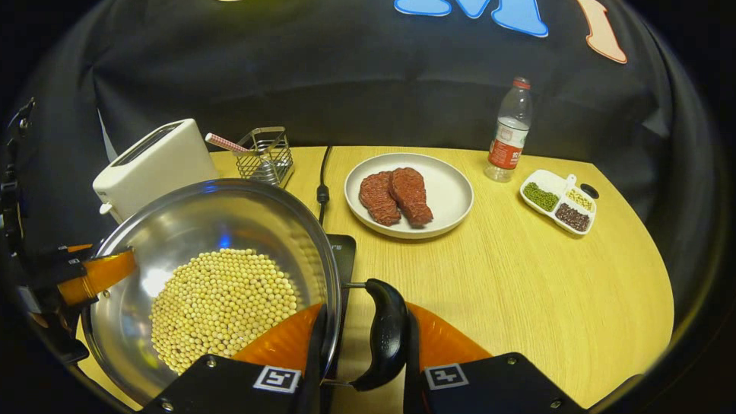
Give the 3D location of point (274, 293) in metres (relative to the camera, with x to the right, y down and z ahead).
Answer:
(-0.081, 0.086, 0.191)

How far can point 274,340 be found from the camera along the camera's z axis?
8.8 centimetres

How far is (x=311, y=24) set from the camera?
0.341 m

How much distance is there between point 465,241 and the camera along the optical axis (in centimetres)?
32.7

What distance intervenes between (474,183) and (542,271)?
0.230 metres

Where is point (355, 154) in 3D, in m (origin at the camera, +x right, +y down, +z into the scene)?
(-0.027, -0.131, 0.521)

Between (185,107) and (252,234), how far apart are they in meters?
0.490

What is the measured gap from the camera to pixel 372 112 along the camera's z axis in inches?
19.25

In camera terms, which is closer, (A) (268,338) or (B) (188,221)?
(A) (268,338)

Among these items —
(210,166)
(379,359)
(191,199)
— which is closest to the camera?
(379,359)

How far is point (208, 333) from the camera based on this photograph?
14.8cm

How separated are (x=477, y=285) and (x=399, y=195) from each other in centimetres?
18.5

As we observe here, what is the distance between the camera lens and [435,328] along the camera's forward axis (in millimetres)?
101

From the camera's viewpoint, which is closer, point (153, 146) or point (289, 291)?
point (289, 291)

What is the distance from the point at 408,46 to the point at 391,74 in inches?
3.14

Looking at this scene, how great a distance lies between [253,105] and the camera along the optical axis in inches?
18.57

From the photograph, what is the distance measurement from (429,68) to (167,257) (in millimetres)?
554

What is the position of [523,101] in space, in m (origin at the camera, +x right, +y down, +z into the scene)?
(0.275, -0.207, 0.325)

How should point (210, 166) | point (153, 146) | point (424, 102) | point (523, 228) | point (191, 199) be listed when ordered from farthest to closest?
point (424, 102) → point (210, 166) → point (523, 228) → point (153, 146) → point (191, 199)

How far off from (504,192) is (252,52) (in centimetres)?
60.6

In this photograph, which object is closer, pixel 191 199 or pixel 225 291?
pixel 225 291

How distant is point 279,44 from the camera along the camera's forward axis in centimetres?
37.1

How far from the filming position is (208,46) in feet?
1.093
